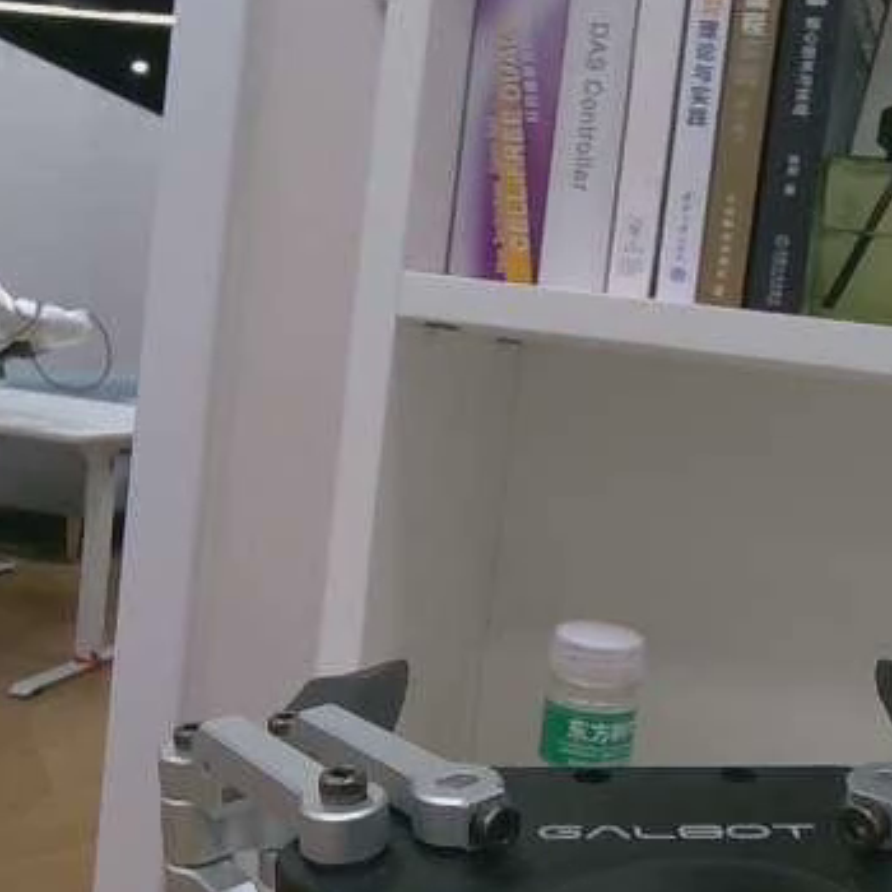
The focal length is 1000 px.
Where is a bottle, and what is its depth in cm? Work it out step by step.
Pixel: (597, 658)
Edge pixels: (551, 690), (636, 701)
Apparent size = √((636 - 551)² + (701 - 690)²) = 86 px
True size ≈ 3.7 cm
Depth = focal length × true size / apparent size = 1000 × 3.7 / 86 = 43.0 cm
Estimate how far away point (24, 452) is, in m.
3.93
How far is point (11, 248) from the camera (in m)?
4.30
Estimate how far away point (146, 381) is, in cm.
67.4
